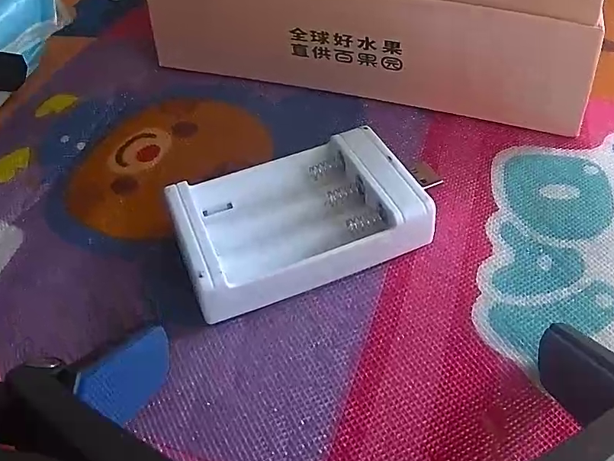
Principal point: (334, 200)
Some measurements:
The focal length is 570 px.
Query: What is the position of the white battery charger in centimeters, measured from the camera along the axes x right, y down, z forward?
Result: (-1.6, 0.9, 17.7)
